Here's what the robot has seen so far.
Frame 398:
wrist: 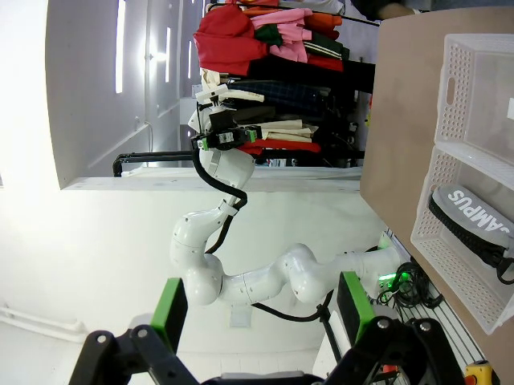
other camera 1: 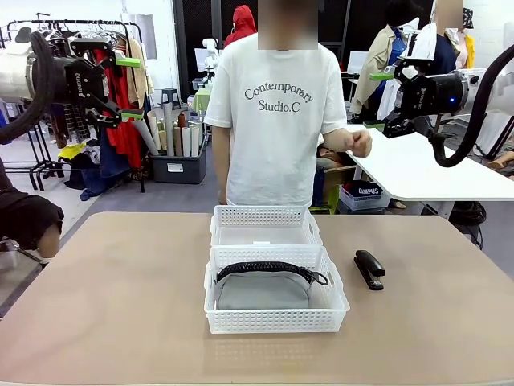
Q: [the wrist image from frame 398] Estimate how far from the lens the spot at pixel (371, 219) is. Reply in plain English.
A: Estimated at 2.07 m.
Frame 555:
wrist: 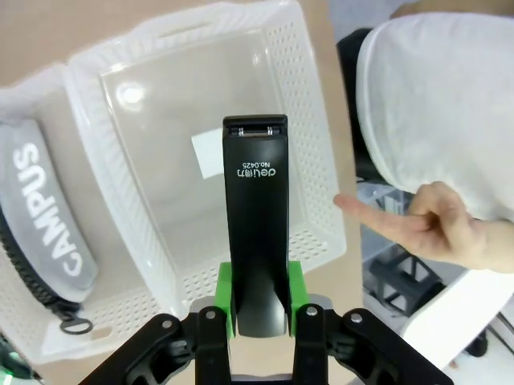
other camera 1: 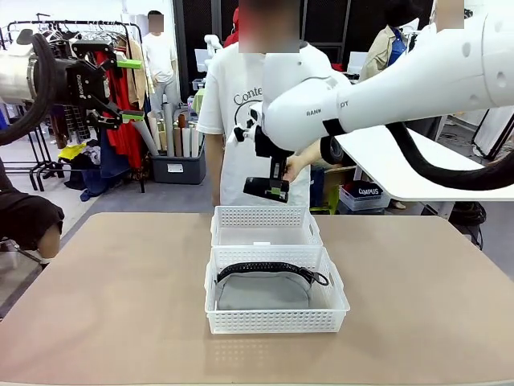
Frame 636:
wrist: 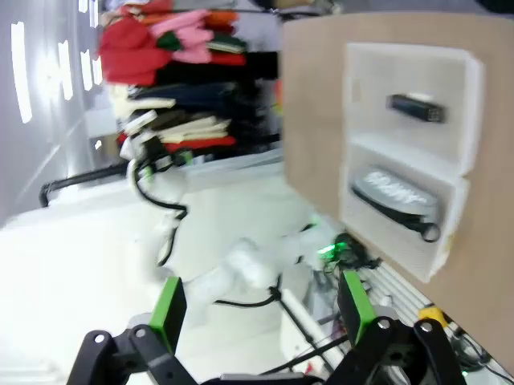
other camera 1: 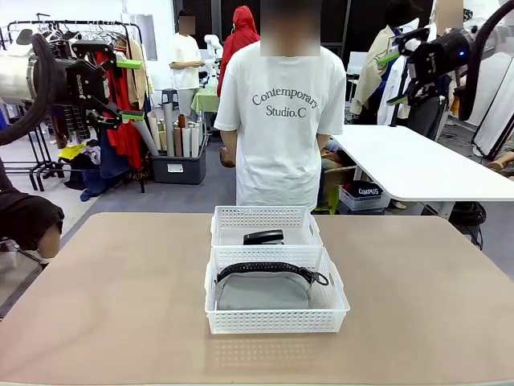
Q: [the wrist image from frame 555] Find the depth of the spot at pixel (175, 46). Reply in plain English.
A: It's roughly 0.26 m from the lens.
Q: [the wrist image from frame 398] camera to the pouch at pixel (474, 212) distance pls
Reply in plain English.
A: The depth is 0.41 m.
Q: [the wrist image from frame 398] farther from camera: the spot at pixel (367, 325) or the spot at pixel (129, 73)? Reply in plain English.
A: The spot at pixel (129, 73) lies farther out.
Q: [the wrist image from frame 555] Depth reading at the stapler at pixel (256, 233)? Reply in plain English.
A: Looks like 0.13 m.
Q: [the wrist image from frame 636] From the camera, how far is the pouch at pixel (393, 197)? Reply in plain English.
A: About 0.56 m.
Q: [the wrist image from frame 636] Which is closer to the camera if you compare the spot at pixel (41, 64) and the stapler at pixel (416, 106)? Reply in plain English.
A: The stapler at pixel (416, 106) sits closer.
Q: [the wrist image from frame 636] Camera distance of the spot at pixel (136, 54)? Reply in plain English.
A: Depth: 1.50 m.
